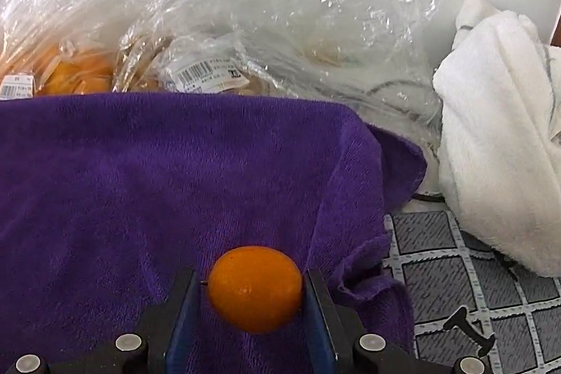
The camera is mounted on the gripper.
1. What's the orange fruit seen at (254, 285)'s width, in inches?
About 1.2 in, judging by the image.
2. Next: the purple towel or the orange fruit seen at (254, 285), which is closer to the camera?
The closer one is the orange fruit.
